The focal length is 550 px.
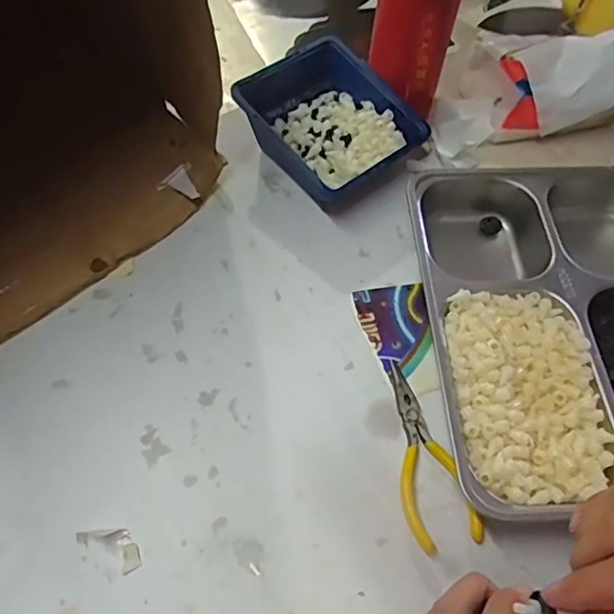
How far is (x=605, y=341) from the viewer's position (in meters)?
0.40

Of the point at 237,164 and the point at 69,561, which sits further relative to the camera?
the point at 237,164

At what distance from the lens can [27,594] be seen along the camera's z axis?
338 millimetres

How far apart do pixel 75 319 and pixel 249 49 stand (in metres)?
0.36

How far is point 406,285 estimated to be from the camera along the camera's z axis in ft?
1.44

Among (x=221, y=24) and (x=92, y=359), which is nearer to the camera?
(x=92, y=359)

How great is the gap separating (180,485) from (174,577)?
5.7 centimetres

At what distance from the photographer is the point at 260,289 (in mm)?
442

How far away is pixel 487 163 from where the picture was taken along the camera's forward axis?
506 millimetres

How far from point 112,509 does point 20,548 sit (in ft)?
0.20

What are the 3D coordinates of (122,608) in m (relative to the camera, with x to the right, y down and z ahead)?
(-0.113, 0.185, 0.334)

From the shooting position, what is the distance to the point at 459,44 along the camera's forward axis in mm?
600

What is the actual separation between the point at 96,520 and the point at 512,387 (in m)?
0.29

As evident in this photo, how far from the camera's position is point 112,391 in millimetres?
408

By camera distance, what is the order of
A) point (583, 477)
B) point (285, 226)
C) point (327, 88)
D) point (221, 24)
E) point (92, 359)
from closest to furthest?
point (583, 477) < point (92, 359) < point (285, 226) < point (327, 88) < point (221, 24)

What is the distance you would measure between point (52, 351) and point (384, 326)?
25.8 cm

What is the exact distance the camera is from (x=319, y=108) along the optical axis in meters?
0.51

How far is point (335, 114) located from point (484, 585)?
38.6cm

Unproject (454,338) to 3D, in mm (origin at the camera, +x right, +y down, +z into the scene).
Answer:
(101, 22, 378)

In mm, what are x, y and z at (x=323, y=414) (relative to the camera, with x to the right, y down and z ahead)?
(12, 77, 394)

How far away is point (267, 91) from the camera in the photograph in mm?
485

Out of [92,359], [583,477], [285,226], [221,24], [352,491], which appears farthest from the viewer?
[221,24]

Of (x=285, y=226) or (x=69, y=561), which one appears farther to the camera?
(x=285, y=226)
